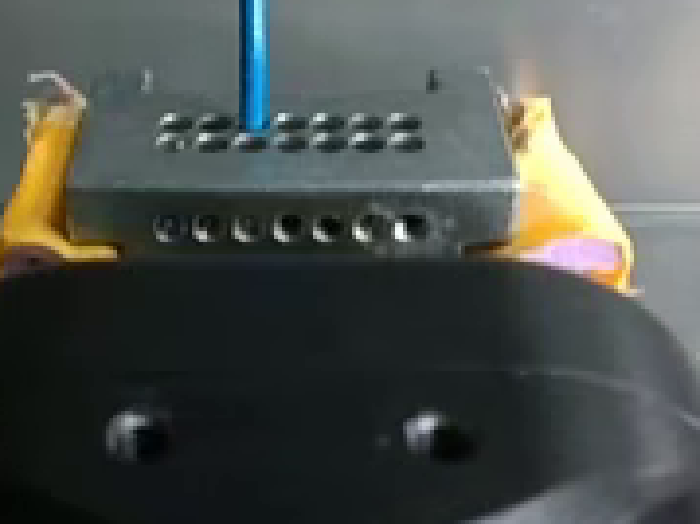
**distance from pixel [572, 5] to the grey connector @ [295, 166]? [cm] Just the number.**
12.6

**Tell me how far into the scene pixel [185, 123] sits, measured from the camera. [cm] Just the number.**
12.0

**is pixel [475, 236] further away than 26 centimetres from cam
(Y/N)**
N

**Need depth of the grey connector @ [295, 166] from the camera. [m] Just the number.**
0.113

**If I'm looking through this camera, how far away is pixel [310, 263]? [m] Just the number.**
0.089

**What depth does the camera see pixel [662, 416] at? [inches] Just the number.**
3.1

